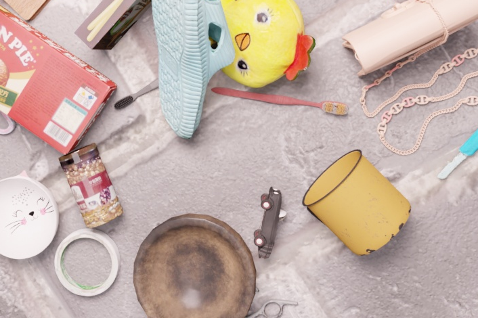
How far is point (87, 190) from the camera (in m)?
0.835
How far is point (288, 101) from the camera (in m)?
0.832
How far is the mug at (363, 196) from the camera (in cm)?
79.6
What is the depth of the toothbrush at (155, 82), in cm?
86.4
